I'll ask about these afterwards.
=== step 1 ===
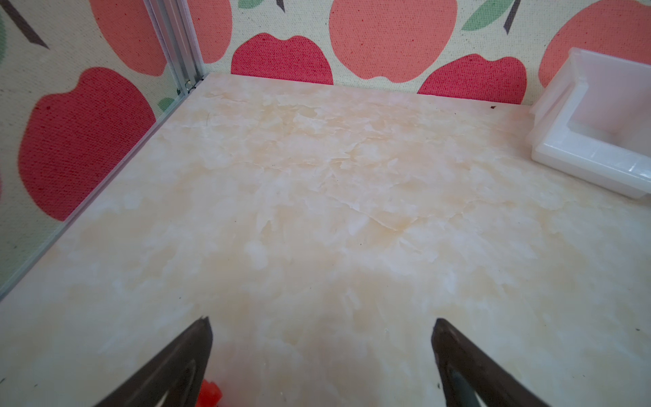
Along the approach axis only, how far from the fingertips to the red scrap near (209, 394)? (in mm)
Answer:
approx. 6 mm
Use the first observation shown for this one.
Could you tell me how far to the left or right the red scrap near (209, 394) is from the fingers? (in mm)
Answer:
left: 61 mm
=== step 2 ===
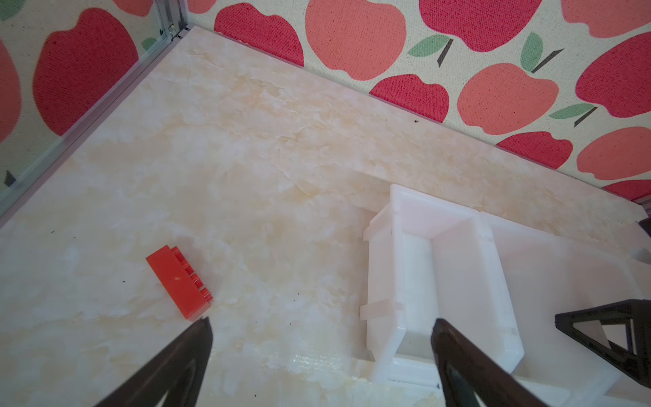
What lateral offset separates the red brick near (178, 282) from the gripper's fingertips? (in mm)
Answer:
left: 125 mm
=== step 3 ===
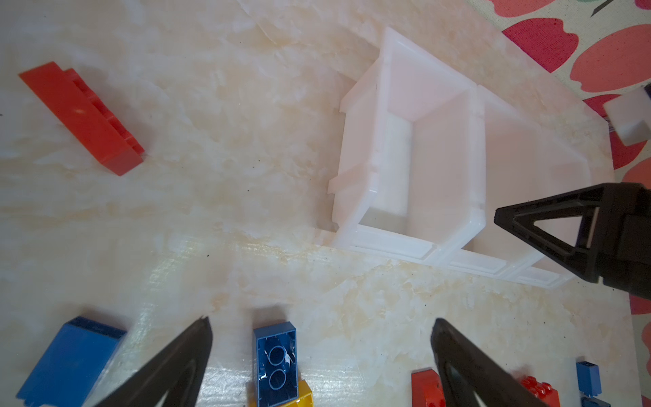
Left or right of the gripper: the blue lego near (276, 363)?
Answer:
left
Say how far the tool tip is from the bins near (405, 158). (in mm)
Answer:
approx. 243 mm
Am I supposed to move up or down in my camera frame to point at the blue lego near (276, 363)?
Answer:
down
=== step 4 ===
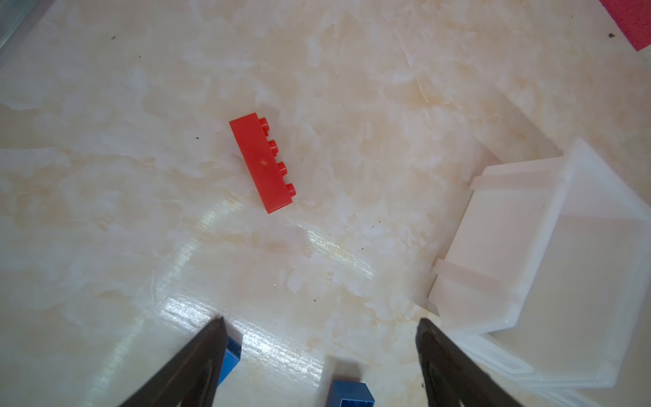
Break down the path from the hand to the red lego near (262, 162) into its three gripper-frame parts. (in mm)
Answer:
left: 39 mm / up: 38 mm / forward: 92 mm
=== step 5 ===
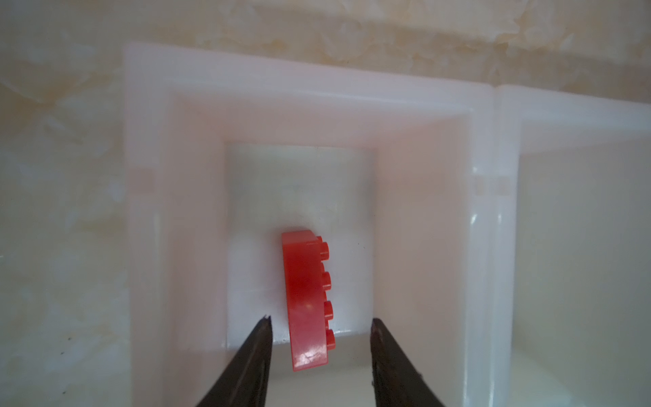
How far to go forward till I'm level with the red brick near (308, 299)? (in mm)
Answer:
approx. 24 mm
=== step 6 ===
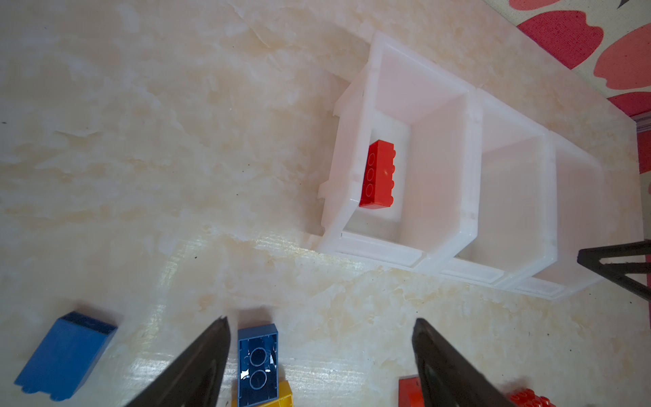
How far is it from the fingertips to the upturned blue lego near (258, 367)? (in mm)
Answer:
approx. 128 mm
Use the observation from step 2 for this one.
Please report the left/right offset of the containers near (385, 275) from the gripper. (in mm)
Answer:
right: 68 mm
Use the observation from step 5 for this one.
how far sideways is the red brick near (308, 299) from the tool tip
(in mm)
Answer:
left: 6 mm
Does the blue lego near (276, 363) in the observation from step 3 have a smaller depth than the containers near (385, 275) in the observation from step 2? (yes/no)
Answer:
yes
